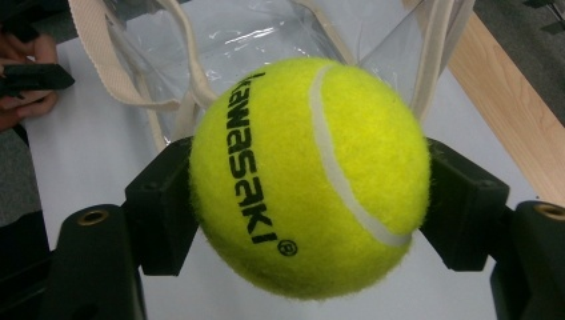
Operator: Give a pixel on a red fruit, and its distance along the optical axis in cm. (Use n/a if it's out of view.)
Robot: n/a
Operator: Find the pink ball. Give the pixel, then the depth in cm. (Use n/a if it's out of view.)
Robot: n/a
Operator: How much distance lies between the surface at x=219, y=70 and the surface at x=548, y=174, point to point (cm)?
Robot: 41.3 cm
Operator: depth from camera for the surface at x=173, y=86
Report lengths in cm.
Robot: 35.9 cm
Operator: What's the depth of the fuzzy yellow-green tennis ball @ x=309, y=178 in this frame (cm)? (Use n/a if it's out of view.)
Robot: 6.2 cm
